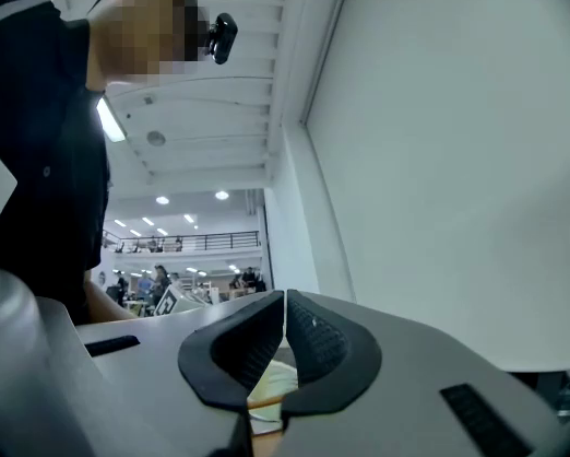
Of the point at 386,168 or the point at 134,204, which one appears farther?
the point at 134,204

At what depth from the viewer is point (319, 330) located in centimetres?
7.6

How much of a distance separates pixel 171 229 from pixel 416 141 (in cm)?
717.8

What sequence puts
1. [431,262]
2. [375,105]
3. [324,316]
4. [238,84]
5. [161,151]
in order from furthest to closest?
[161,151], [238,84], [375,105], [431,262], [324,316]

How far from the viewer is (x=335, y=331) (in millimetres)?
66

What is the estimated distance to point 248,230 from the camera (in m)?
6.344

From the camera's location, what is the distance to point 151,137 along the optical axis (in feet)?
3.781

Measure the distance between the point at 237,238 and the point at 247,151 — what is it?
15.112 feet

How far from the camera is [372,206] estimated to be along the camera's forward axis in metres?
0.717

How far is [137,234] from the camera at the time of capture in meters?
5.429

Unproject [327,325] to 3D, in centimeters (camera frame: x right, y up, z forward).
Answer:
(1.9, -4.6, 7.2)

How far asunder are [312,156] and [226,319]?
1382 millimetres

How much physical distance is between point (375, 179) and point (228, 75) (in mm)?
1584

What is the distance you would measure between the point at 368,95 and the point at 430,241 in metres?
0.692

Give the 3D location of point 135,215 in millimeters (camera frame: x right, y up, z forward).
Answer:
(-5307, 324, 4703)

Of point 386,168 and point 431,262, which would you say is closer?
point 431,262

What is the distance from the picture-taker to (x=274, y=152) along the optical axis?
196.9 cm

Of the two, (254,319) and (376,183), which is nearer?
(254,319)

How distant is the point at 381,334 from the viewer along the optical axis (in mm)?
61

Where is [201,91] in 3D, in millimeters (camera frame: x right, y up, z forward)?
(-832, 1325, 1198)

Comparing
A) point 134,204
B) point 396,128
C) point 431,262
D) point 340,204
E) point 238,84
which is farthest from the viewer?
point 134,204

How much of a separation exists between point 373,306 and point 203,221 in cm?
621.7

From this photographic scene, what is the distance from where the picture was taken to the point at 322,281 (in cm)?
95.4
